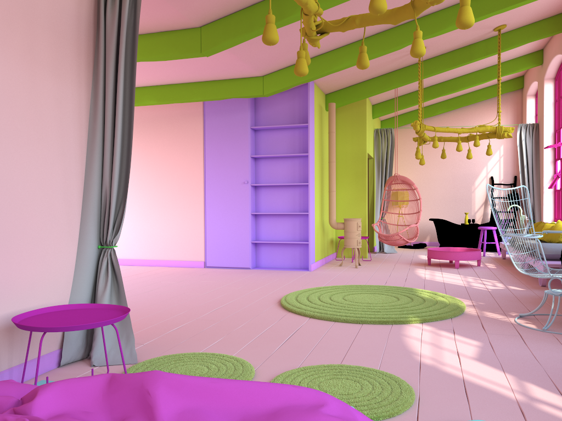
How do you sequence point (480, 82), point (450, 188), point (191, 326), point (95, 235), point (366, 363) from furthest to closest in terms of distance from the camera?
point (450, 188) → point (480, 82) → point (191, 326) → point (95, 235) → point (366, 363)

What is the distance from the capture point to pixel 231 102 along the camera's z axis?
8046mm

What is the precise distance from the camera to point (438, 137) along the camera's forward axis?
28.8ft

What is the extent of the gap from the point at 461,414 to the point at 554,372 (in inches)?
39.1

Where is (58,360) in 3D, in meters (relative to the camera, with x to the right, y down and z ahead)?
(-1.45, 0.94, 3.16)

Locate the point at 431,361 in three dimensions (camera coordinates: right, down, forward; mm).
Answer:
(998, 968, 3235)

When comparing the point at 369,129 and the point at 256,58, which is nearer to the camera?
the point at 256,58

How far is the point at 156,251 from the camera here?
8.54 metres

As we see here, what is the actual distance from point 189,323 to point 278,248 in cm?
390

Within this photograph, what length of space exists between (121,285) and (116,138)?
1.03 meters

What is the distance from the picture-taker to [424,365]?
10.3ft

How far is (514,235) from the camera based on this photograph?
13.4ft

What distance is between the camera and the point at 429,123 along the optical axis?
40.6 ft

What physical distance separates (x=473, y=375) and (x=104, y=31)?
11.1ft

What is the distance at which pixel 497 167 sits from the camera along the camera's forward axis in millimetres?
11928

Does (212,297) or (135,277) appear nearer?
(212,297)

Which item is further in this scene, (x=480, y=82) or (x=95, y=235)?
(x=480, y=82)

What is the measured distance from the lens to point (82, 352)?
3.29 m

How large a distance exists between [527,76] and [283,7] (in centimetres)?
856

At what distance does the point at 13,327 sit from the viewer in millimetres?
2833

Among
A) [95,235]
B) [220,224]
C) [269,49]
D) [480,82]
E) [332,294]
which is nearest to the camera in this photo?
[95,235]

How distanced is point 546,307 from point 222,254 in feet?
16.1

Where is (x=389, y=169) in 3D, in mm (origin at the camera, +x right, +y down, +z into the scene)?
(2427, -1041, 10896)
